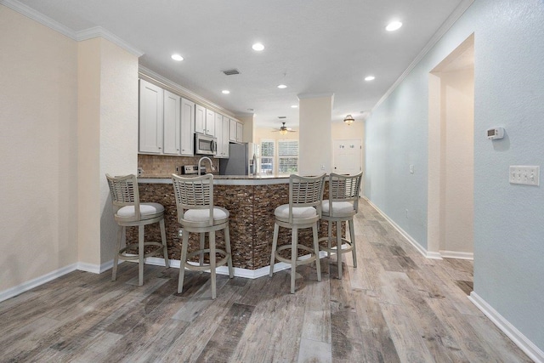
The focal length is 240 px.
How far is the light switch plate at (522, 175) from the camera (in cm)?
156.4
